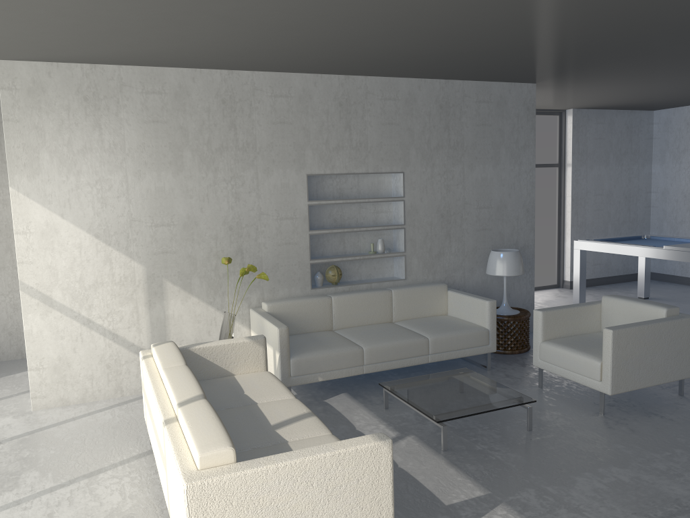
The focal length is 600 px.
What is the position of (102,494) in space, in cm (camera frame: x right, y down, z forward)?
(-128, 124, 316)

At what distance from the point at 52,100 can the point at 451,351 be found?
351cm

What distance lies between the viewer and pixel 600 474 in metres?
3.19

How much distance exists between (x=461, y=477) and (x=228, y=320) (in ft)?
6.75

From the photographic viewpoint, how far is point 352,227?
17.2 ft

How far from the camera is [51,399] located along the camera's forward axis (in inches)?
175

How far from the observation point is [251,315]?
4884mm

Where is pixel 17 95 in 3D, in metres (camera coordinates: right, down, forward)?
(-2.27, -1.14, 4.15)

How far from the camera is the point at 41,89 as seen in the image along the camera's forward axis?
4.21 m

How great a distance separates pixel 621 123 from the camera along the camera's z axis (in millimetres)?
8534

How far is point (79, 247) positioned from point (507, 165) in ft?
12.9

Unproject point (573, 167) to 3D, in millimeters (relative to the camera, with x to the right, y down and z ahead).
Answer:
(3155, -1263, 8267)

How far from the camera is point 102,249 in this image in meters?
4.47

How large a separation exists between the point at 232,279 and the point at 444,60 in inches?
94.7

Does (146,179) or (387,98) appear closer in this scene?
(146,179)

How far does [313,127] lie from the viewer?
5022 mm

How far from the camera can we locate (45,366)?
4.40 metres

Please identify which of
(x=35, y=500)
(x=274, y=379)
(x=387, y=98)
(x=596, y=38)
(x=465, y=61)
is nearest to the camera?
(x=35, y=500)

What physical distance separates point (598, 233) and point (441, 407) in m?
5.88

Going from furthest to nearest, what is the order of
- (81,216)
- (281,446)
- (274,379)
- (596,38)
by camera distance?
(81,216) > (596,38) > (274,379) > (281,446)

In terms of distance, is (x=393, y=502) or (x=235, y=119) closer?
(x=393, y=502)

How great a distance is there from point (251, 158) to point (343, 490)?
317cm

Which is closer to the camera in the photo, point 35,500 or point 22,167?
point 35,500
